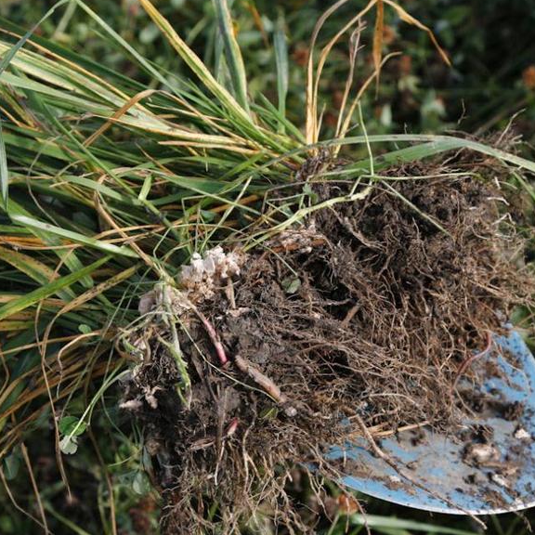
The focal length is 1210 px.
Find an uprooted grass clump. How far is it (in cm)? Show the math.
Position in the image: (318, 349)
Edge pixels: (165, 494), (497, 178)
Size in the image = √((497 - 165)² + (494 - 178)²) = 458 px
True size ≈ 25.2 cm
Distance = focal length × true size / size in the image = 1210 × 25.2 / 458 = 66.6 cm
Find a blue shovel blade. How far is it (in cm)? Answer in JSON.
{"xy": [470, 454], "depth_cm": 72.1}
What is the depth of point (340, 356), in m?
0.667
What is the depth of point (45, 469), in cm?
90.7
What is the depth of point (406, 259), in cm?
67.8
